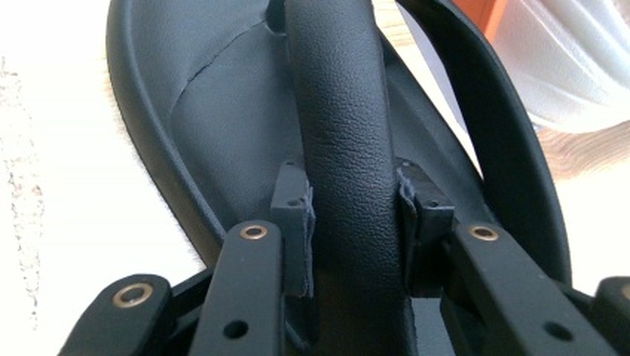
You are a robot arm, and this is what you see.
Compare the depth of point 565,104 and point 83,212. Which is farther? Point 565,104
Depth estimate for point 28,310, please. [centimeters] About 9.4 cm
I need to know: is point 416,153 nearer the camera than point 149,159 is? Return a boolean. False
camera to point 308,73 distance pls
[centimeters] About 8.7 cm
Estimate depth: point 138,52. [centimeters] About 10.3 cm
